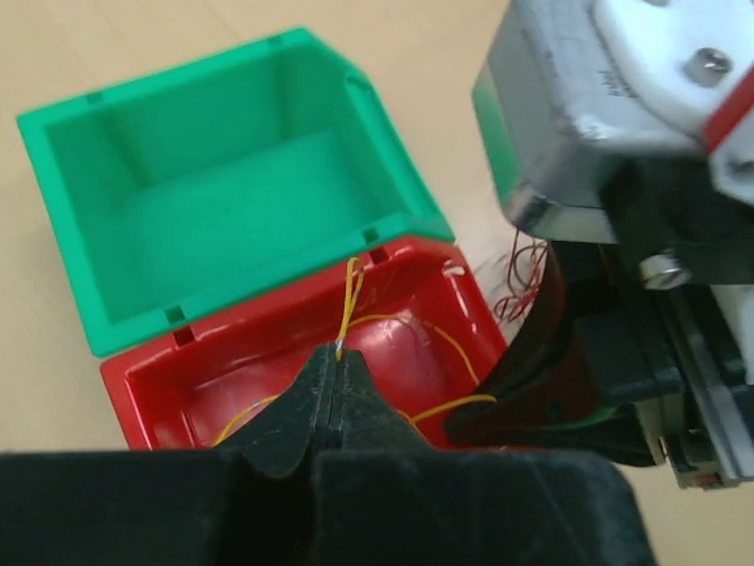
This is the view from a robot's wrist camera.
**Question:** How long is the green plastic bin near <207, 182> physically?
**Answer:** About 17.3 centimetres.

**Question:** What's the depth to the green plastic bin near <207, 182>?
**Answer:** About 30.2 centimetres.

